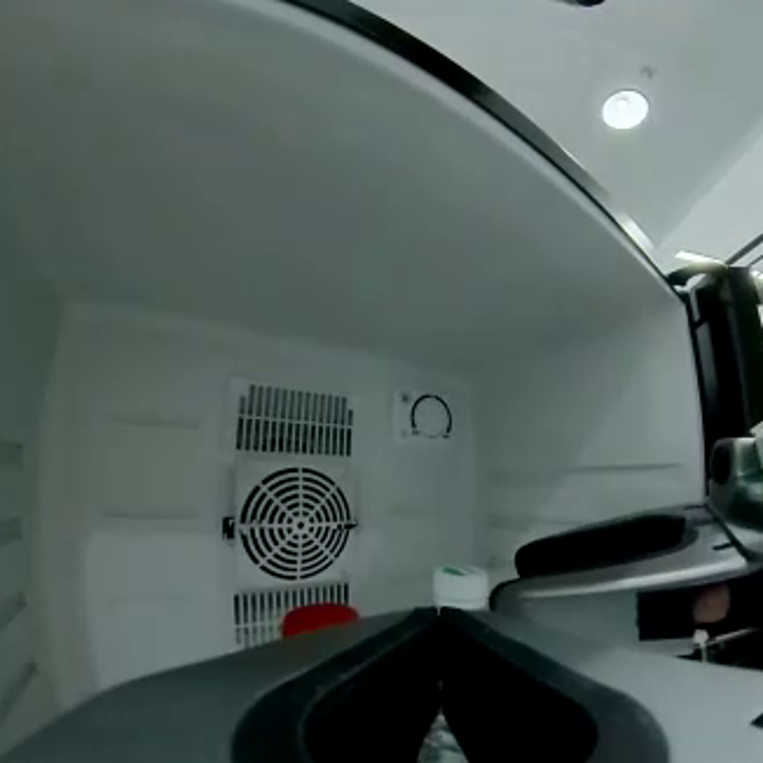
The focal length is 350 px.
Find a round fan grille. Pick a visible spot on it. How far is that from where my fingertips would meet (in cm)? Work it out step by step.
Where the fingertips would meet: pixel (460, 598), depth ≈ 11.0 cm
Round fan grille: pixel (296, 523), depth ≈ 22.9 cm
Ahead = object depth - fingertip depth = 22.9 - 11.0 = 11.9 cm
Right of the fingertips ≈ -10.3 cm
Down from the fingertips ≈ 0.6 cm
Distance = √(ahead² + right² + down²) = √(11.9² + (-10.3)² + 0.6²) = 15.7 cm
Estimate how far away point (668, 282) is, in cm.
18.6
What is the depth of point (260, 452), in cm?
22.8
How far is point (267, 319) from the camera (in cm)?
21.5
